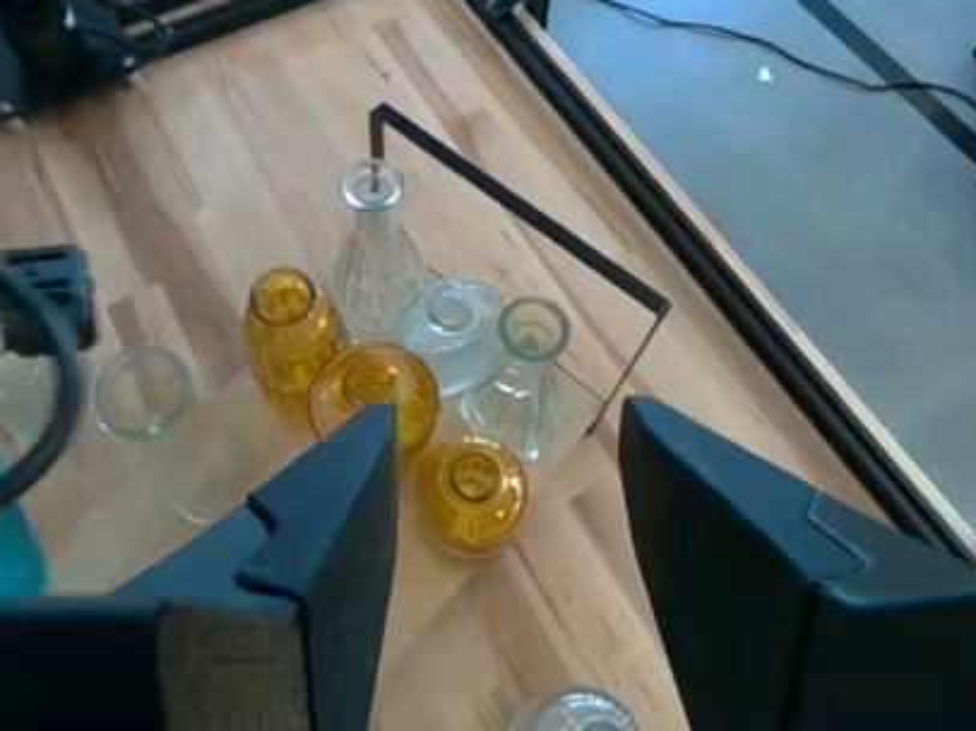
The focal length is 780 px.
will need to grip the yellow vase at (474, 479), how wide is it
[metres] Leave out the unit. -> 0.058
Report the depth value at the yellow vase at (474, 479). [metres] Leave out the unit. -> 0.394
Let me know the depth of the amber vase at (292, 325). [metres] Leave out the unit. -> 0.424
